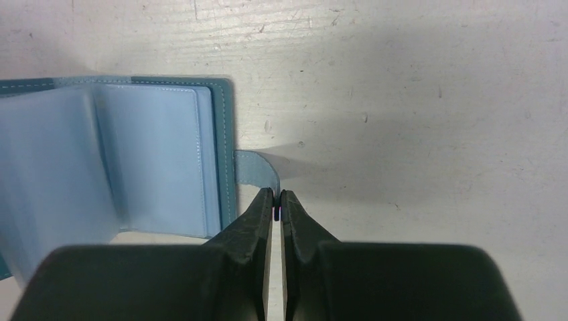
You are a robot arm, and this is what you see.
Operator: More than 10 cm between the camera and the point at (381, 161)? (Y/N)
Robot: Y.
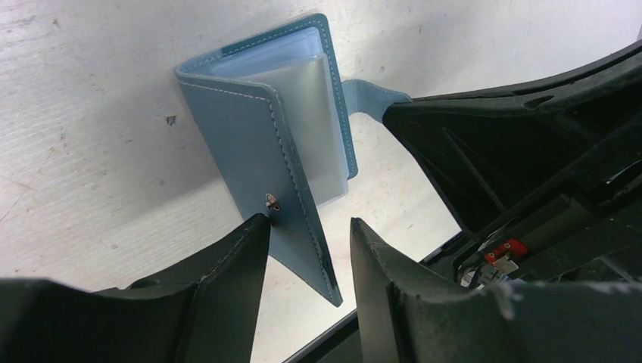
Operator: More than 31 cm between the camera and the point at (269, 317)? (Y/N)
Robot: N.
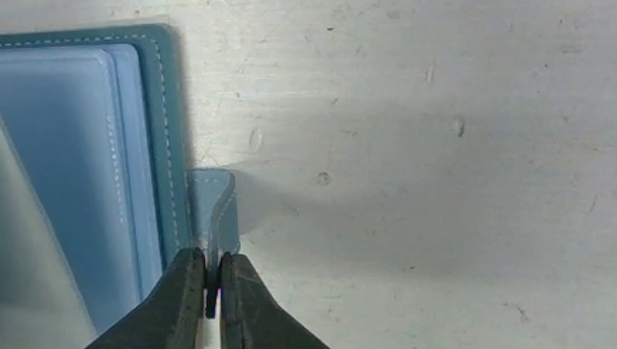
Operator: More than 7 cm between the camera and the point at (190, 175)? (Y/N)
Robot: Y.
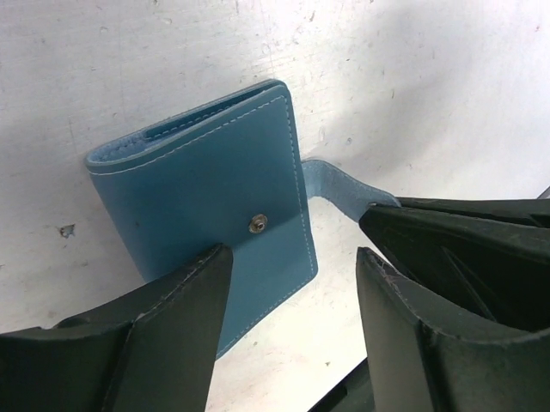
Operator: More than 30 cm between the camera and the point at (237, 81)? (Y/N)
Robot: N.
